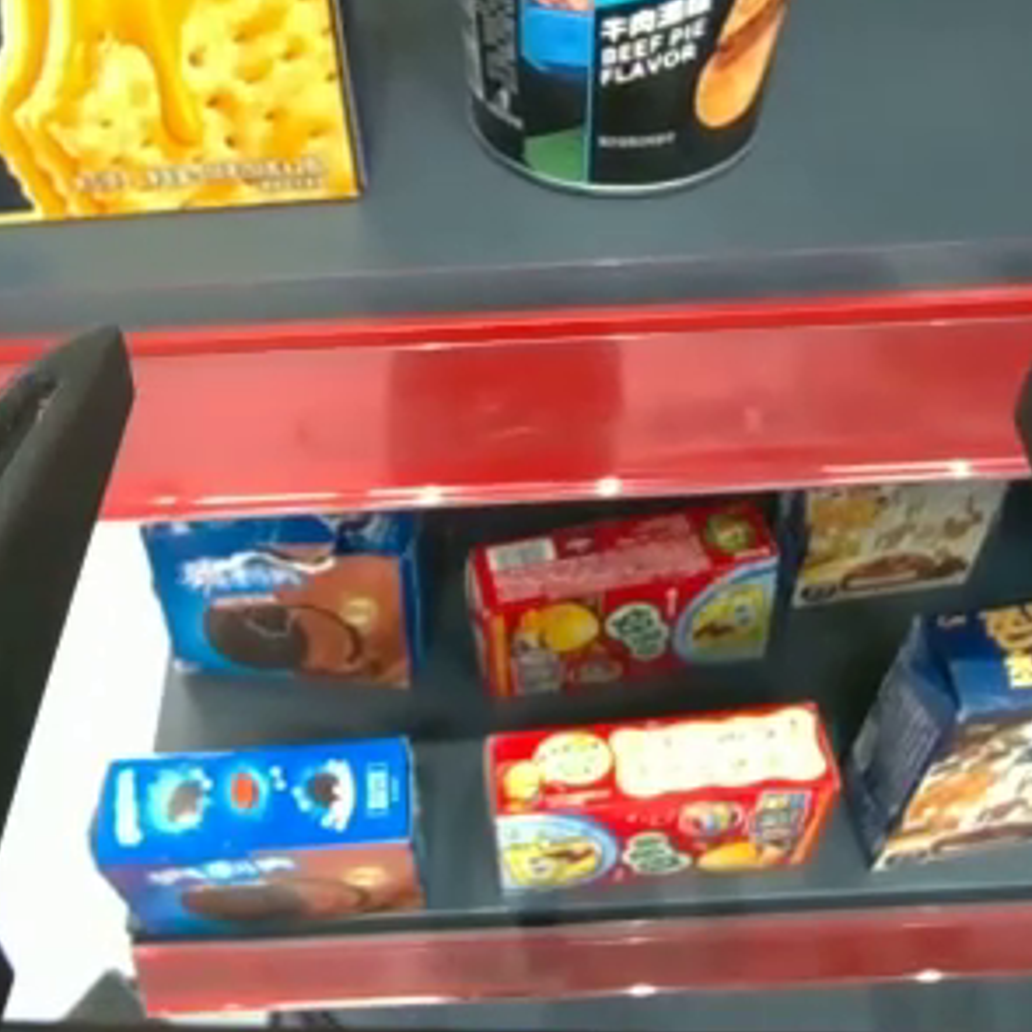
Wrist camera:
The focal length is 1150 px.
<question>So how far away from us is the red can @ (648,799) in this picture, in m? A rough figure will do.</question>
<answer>It's roughly 0.53 m from the lens.</answer>
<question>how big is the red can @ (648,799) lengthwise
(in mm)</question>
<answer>It measures roughly 160 mm.</answer>
